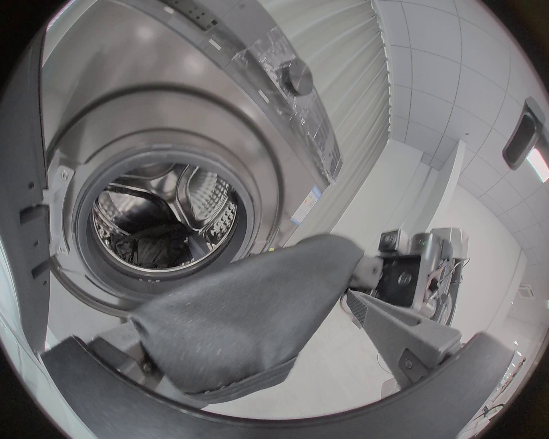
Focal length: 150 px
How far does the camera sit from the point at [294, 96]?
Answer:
18.3 centimeters.
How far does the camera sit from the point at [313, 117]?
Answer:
23.6 centimeters.
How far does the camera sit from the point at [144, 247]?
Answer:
35.8 centimeters.
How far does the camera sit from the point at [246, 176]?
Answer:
24.1 centimeters.
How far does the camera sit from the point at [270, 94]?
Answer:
16.8 centimeters.
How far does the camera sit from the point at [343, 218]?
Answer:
236.9 centimeters.
